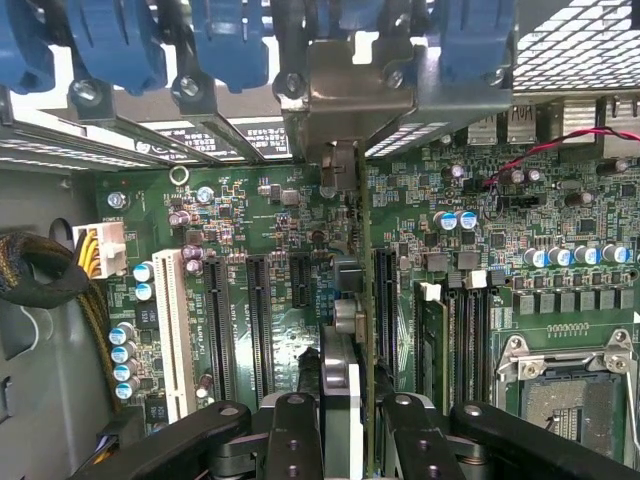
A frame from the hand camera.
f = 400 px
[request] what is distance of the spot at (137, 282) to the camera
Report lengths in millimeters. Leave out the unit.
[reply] 188
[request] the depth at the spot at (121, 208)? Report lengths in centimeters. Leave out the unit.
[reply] 18.4
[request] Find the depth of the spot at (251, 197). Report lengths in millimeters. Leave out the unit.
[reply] 187
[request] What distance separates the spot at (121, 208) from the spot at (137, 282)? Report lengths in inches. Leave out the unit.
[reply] 1.4
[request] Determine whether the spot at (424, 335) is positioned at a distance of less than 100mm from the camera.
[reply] no
